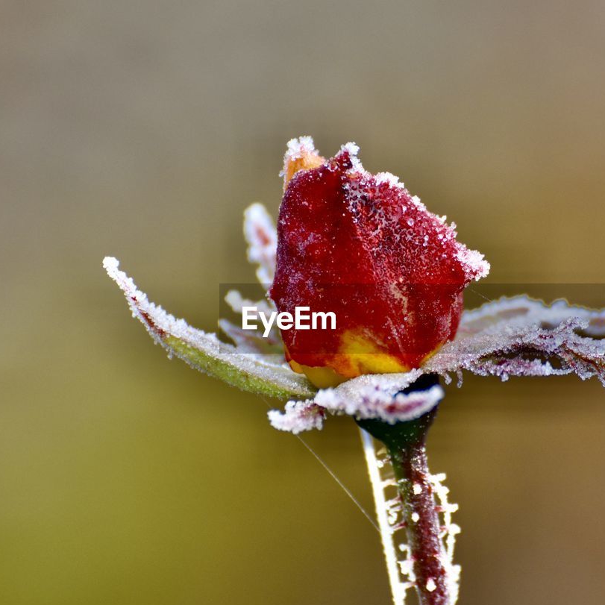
dist the rose at (363, 268) to pixel (436, 256): 0.7 cm
dist pixel (406, 452) to pixel (603, 358): 2.1 cm
pixel (436, 256) range from camera: 10.2 cm
camera depth of the rose: 10.0 cm
camera range to pixel (324, 356): 10.3 cm
